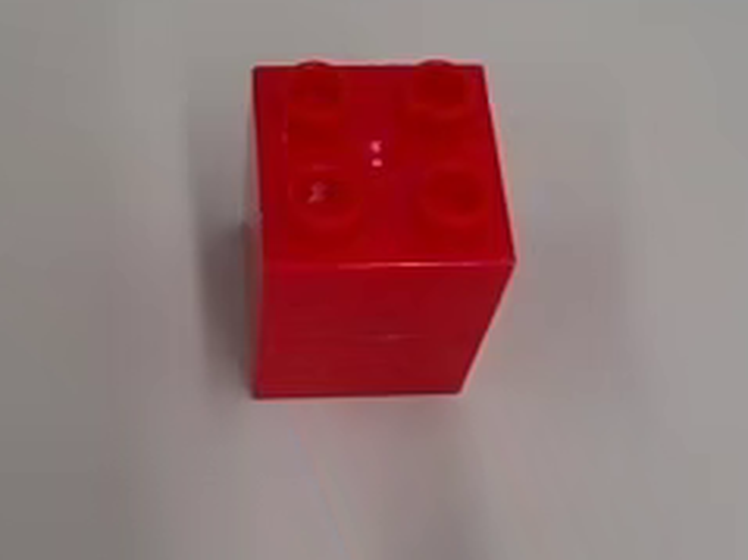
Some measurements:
Question: What's the span of the red cube at x=377, y=229 along its longest direction in inches?
Answer: 1.7

Question: How wide is the red cube at x=377, y=229 where the fingers would close on it in inches?
Answer: 1.2

